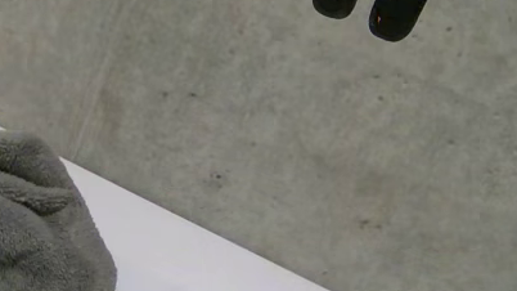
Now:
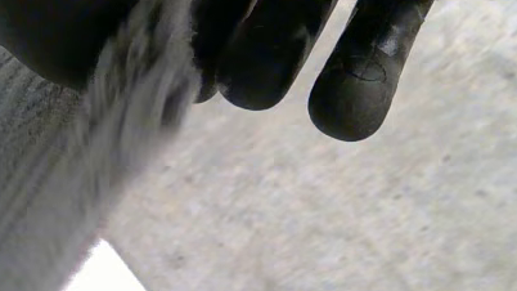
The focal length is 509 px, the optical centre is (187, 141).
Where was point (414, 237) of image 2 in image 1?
[442, 42]
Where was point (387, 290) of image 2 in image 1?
[437, 108]
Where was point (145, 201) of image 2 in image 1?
[160, 137]
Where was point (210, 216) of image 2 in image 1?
[230, 121]
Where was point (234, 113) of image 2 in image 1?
[210, 5]
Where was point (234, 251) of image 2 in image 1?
[270, 143]
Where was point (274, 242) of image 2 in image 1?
[305, 115]
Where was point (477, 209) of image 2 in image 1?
out of view
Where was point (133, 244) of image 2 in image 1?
[165, 185]
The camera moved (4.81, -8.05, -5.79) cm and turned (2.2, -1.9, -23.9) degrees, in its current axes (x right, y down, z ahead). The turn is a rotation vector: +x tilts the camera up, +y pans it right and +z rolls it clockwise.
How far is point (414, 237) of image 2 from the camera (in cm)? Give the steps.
Same point in image 1: (442, 42)
Lens distortion: small
With the camera's turn undone = (442, 42) rotated by (-2.2, 1.9, 23.9) degrees = (477, 177)
Shift in x = 477 - 414 = 63 px
Pixels from centre = 477 - 187 = 290 px
Depth = (focal length * move right - pixels from centre * move ahead) / shift = (509 * 4.81 - 290 * (-5.79)) / 63 = (2448.29 - (-1679.1)) / 63 = 4127.39 / 63 = 65.5 cm
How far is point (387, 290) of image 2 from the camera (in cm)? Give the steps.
Same point in image 1: (437, 108)
Lens distortion: small
With the camera's turn undone = (437, 108) rotated by (-2.2, 1.9, 23.9) degrees = (446, 236)
Shift in x = 446 - 387 = 59 px
Pixels from centre = 446 - 187 = 259 px
Depth = (focal length * move right - pixels from centre * move ahead) / shift = (509 * 4.81 - 259 * (-5.79)) / 59 = (2448.29 - (-1499.61)) / 59 = 3947.9 / 59 = 66.9 cm
